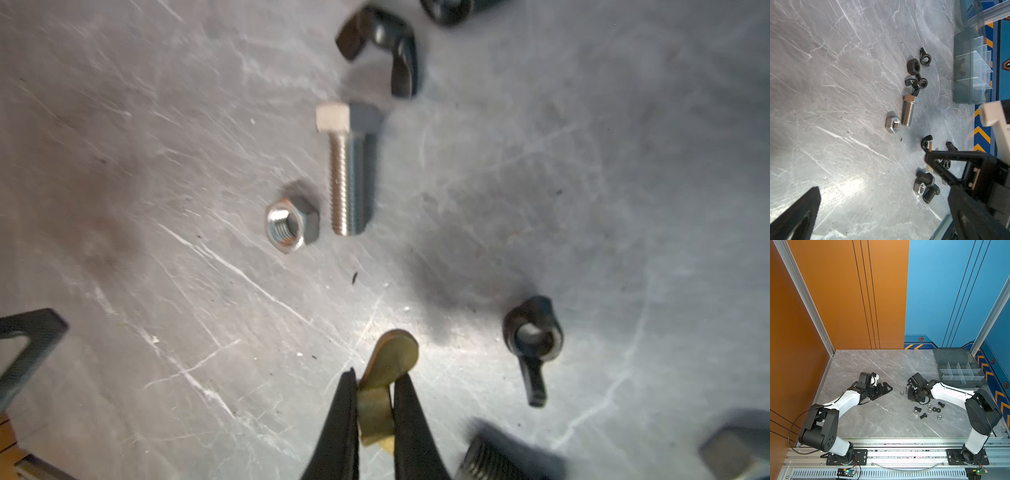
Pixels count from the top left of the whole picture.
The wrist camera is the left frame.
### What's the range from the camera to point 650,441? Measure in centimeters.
About 10.1 centimeters from the camera.

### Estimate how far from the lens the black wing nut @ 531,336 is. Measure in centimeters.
Estimated at 10.8 centimeters.

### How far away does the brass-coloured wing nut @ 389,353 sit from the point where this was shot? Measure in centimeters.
The depth is 8.8 centimeters.

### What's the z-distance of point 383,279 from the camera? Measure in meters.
0.128 meters or so.

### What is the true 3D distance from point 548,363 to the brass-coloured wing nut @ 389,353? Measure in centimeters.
approx 7.0 centimeters

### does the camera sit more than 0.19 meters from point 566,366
No.

